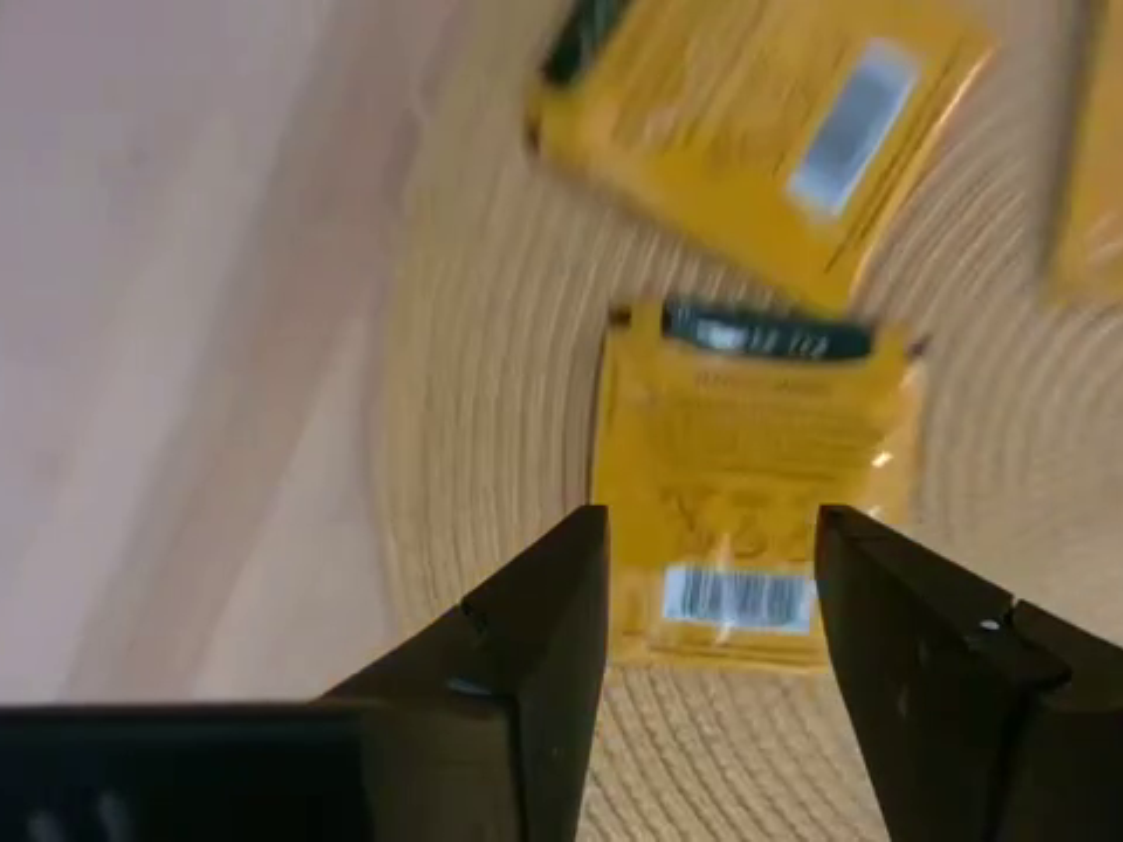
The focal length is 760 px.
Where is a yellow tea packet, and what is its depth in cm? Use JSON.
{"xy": [756, 405], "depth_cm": 15.3}
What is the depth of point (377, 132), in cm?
15.3
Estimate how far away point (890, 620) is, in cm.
8.3
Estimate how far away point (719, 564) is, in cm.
15.5
